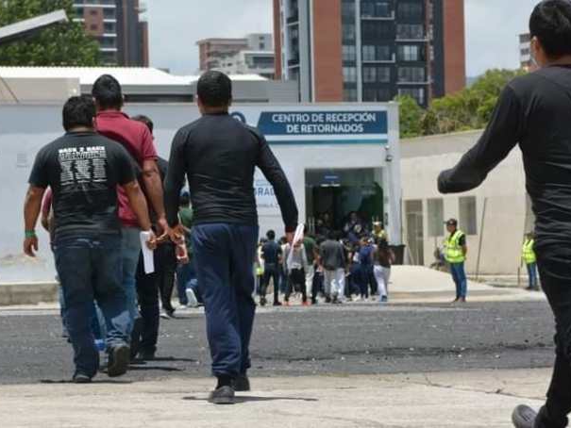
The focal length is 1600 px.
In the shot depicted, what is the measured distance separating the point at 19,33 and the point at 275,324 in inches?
1769

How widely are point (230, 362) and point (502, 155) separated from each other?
108 inches

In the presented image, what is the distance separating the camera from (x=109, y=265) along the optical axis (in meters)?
9.94

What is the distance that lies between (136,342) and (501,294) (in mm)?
27067

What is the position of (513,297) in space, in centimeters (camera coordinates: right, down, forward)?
(506, 185, 3547)

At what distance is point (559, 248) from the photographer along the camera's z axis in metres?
6.13

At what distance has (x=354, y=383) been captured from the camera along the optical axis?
9805 millimetres

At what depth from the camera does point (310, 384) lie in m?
9.77

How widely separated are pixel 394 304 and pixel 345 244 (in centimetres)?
1231

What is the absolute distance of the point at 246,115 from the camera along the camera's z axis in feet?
138

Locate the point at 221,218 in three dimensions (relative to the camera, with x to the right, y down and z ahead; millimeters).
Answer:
(-352, 23, 8781)

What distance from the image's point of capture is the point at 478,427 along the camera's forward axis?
7434 mm

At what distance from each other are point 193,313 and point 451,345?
25.6ft

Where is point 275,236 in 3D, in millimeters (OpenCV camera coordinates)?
(-246, 525, 37875)

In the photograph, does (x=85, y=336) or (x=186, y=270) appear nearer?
(x=85, y=336)

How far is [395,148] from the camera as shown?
43657 mm

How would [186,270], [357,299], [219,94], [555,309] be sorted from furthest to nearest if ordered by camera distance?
[357,299] > [186,270] > [219,94] > [555,309]

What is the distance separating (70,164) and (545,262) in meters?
4.39

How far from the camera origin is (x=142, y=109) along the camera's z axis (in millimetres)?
40968

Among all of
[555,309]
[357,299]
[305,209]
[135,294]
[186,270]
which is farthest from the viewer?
[305,209]

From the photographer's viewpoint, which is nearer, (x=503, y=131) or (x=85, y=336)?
(x=503, y=131)

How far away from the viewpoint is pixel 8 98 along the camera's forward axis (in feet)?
184
